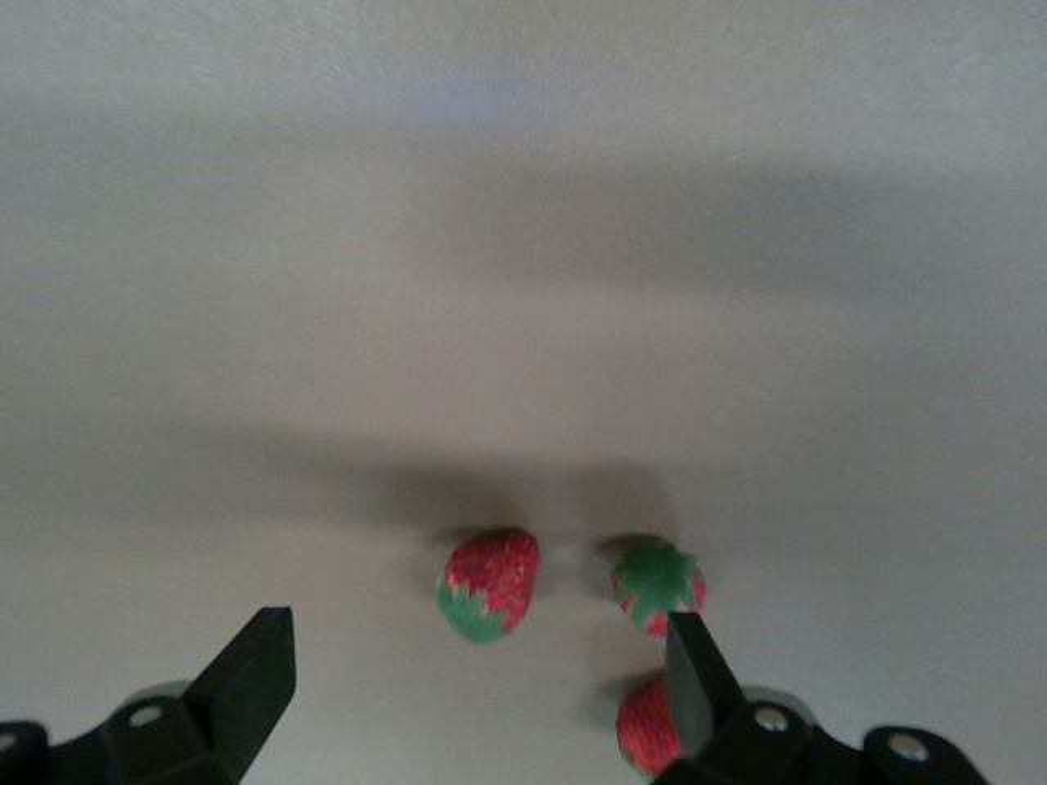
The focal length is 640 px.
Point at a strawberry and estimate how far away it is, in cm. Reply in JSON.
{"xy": [485, 587], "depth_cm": 20.4}
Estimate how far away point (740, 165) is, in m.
0.175
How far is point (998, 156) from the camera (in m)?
0.176
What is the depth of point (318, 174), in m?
0.173
